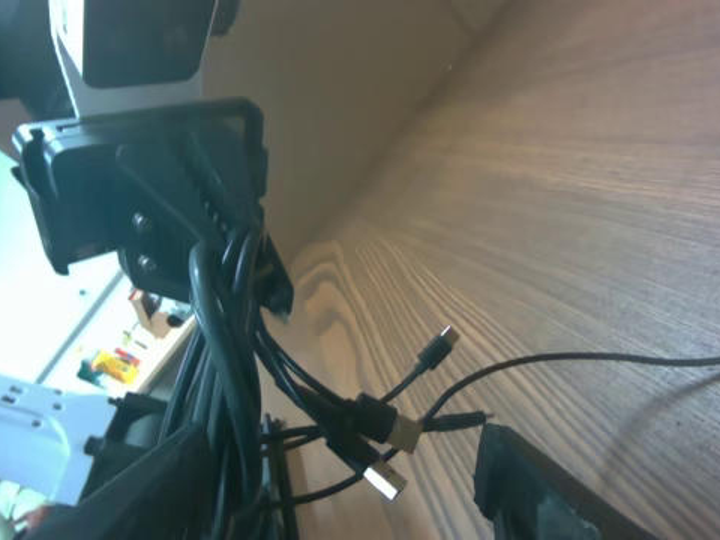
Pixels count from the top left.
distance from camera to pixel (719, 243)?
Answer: About 0.260 meters from the camera.
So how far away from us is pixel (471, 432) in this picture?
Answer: Close to 0.315 meters.
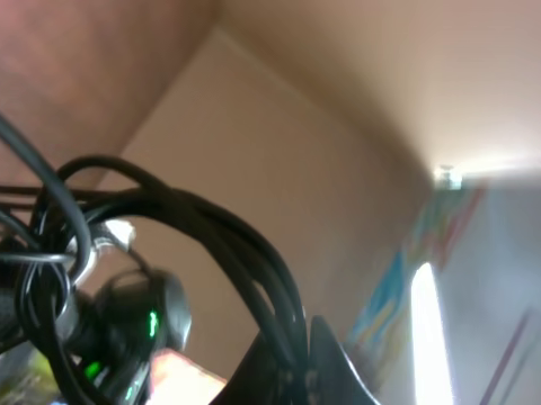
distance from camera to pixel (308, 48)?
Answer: About 0.787 meters from the camera.
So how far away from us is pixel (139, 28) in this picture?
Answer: Close to 0.581 meters.
